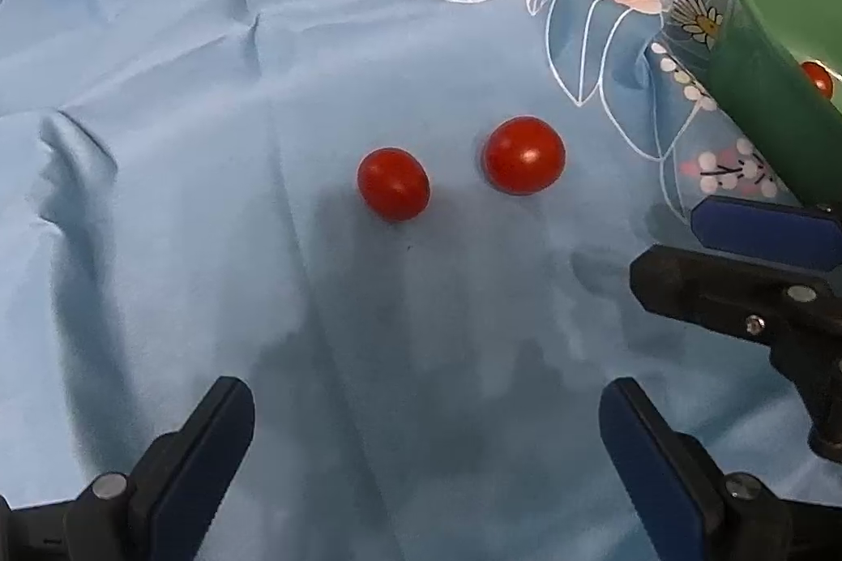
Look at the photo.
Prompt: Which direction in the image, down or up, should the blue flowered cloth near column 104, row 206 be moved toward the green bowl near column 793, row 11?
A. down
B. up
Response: B

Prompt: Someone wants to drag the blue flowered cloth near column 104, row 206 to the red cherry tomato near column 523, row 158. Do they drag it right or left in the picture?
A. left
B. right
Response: B

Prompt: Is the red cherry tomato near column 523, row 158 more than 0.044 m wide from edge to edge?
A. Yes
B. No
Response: B

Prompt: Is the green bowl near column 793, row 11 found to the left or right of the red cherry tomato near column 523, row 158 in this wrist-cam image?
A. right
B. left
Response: A

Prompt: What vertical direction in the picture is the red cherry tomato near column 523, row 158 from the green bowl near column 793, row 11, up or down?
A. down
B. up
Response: A

